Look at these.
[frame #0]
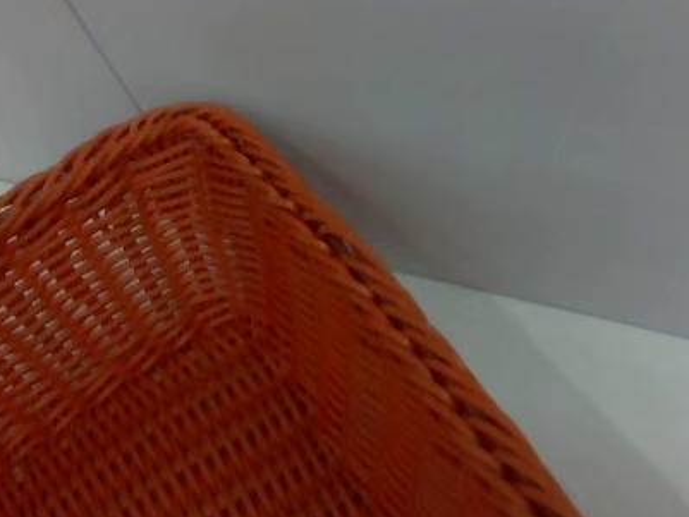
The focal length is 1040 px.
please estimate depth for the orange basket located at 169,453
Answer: 41.2 cm.
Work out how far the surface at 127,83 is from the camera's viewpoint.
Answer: 42.0 cm.
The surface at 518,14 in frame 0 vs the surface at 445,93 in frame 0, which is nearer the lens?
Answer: The surface at 518,14 in frame 0.
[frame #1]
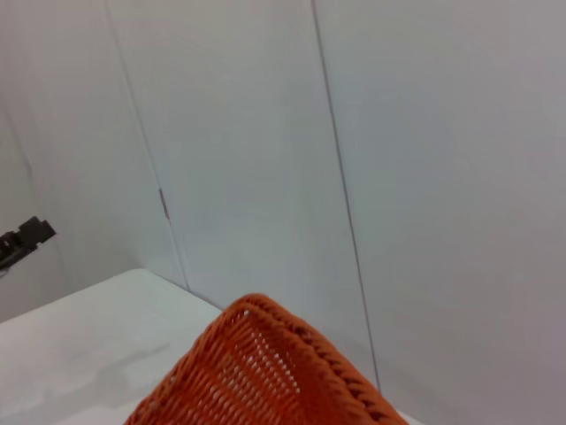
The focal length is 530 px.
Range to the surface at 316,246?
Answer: 50.6 cm.
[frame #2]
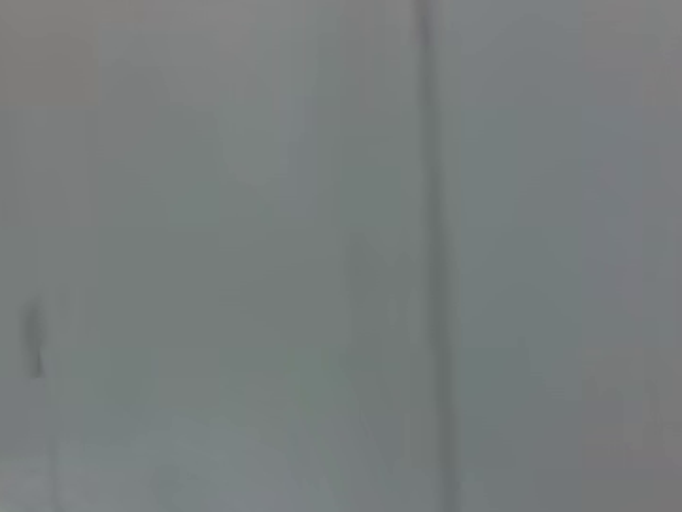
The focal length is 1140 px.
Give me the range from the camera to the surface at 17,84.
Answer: 69.2 cm.
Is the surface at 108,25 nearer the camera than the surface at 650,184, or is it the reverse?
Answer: The surface at 650,184.
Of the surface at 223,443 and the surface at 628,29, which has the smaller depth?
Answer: The surface at 628,29.
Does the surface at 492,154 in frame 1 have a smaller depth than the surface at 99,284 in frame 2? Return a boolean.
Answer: True
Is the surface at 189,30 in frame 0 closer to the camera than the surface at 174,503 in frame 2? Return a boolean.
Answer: True
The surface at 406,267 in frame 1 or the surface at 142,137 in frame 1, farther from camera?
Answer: The surface at 142,137 in frame 1.
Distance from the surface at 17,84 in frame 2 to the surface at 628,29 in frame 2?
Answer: 45.5 cm.
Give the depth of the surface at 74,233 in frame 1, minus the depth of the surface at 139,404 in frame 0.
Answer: 74.3 cm.
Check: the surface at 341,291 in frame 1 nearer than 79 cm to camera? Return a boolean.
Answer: True
